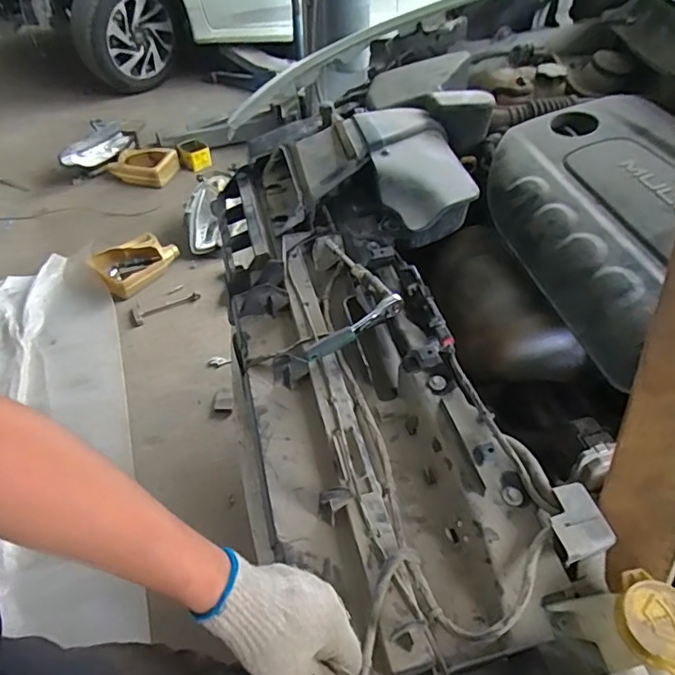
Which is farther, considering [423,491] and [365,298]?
[365,298]

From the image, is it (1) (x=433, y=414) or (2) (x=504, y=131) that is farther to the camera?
(2) (x=504, y=131)

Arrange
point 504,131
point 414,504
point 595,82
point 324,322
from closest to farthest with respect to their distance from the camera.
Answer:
point 414,504, point 324,322, point 504,131, point 595,82

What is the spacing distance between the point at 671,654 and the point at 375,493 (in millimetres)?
267

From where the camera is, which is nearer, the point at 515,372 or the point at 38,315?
the point at 515,372

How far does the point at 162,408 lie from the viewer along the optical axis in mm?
1622

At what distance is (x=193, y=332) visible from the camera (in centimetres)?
182.5

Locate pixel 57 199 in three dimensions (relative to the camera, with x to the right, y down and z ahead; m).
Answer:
(-1.260, -0.623, 2.328)

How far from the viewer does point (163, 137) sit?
8.211ft

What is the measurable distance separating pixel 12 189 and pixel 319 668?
268.8 cm

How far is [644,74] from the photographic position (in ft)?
3.511

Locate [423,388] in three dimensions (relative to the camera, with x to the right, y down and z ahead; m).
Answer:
(0.099, 0.058, 0.596)

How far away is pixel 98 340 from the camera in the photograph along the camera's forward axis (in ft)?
5.792

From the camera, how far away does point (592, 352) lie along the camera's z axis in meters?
0.680

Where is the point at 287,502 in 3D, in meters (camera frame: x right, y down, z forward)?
(-0.052, 0.172, 0.537)

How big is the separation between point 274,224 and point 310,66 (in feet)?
1.355

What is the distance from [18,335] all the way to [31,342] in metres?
0.045

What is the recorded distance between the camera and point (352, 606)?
0.471 meters

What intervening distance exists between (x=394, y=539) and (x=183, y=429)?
118.6 cm

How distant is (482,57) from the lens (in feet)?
3.717

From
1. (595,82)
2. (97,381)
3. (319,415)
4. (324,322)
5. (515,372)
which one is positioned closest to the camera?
(319,415)

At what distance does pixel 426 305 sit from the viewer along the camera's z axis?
68.4 cm

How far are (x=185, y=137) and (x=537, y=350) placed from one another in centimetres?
226.2
